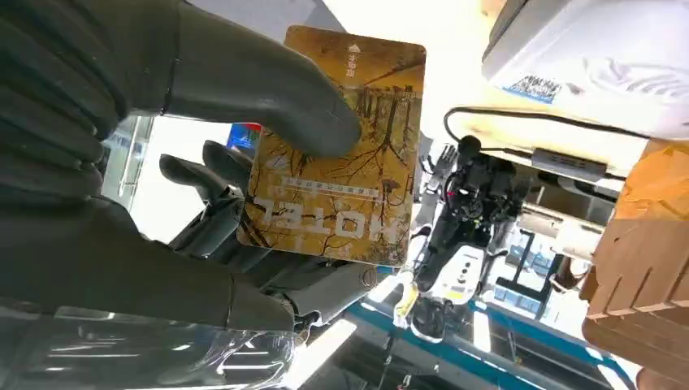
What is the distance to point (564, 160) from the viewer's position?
0.366m

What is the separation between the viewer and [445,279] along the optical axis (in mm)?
2028

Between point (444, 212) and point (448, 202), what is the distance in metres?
0.065

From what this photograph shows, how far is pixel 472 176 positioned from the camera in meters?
2.023

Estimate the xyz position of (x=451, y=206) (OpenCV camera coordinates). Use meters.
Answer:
(0.636, 0.055, 2.101)

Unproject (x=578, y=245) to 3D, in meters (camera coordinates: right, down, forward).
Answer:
(1.685, 0.347, 2.511)

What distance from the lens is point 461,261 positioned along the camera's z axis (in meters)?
2.004

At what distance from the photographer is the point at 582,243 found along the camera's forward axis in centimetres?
249.9

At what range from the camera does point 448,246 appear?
6.775 ft

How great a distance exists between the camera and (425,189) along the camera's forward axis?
2.061 metres

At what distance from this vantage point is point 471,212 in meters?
2.053
